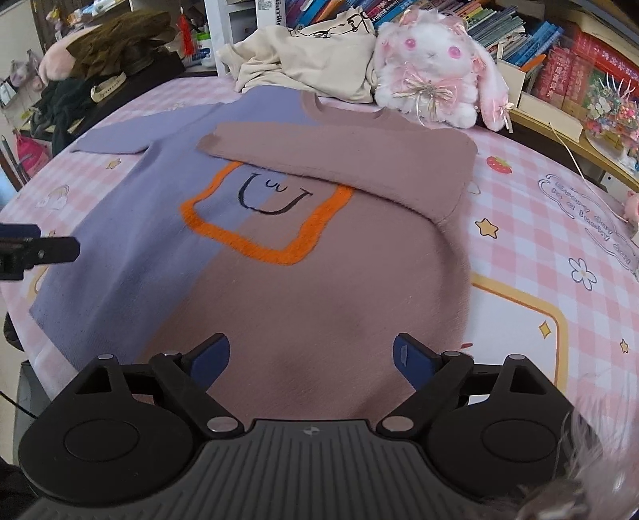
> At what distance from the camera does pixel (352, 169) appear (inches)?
10.7 inches.
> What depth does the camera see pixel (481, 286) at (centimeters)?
21.3 centimeters.
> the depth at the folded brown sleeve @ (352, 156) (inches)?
11.3 inches.
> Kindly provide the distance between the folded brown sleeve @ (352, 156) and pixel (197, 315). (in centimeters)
20.9 centimeters.
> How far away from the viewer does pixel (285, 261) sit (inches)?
8.9 inches.
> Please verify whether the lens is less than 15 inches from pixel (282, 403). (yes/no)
Yes.
